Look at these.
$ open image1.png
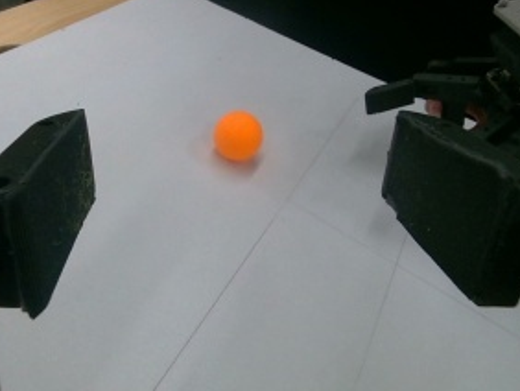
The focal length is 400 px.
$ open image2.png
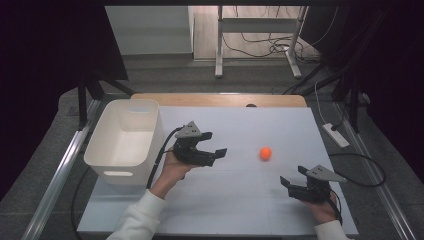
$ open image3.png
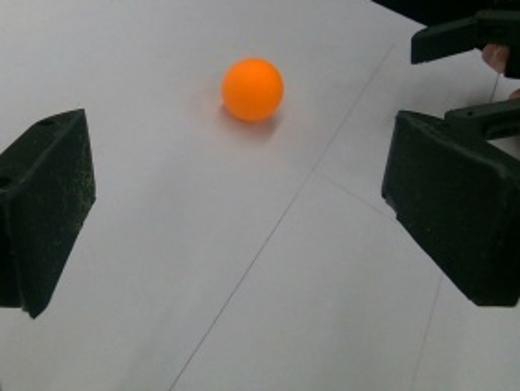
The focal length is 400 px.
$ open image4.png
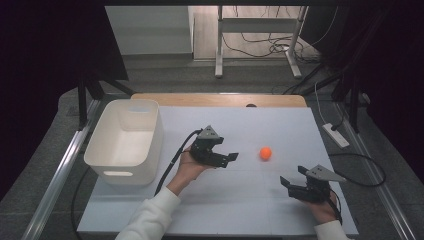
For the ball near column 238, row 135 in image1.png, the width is 38 mm.
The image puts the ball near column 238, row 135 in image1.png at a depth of 311 mm.
